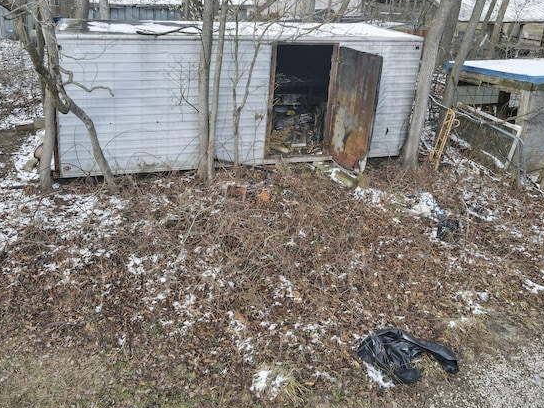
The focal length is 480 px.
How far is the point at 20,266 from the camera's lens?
5128 mm

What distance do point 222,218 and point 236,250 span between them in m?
0.53

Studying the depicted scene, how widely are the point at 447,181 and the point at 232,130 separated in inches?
140

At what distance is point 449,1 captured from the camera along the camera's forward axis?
282 inches

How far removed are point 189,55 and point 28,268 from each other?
143 inches

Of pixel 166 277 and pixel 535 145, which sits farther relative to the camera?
pixel 535 145

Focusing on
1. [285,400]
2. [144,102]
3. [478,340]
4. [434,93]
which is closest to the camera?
[285,400]

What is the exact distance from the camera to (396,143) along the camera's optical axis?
334 inches

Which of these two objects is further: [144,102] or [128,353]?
[144,102]

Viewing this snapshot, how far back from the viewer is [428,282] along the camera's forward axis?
5511mm

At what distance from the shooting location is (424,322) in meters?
4.91

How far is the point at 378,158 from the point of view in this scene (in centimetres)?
865

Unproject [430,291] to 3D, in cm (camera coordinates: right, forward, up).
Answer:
(175, 537, -96)

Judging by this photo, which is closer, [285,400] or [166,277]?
[285,400]

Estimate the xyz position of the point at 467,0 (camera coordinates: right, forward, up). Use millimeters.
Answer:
(10062, 24736, 10478)

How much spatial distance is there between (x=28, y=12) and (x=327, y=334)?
177 inches

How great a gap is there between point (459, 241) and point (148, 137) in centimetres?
461

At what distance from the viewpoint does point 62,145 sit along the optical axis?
670cm

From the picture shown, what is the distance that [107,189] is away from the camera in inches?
265

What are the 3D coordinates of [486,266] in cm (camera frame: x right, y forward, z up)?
(258, 585, -75)

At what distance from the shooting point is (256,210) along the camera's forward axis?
20.6 ft

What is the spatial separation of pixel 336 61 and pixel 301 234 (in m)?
3.19

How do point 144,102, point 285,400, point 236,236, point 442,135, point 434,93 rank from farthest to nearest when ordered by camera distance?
point 434,93 > point 442,135 > point 144,102 > point 236,236 > point 285,400
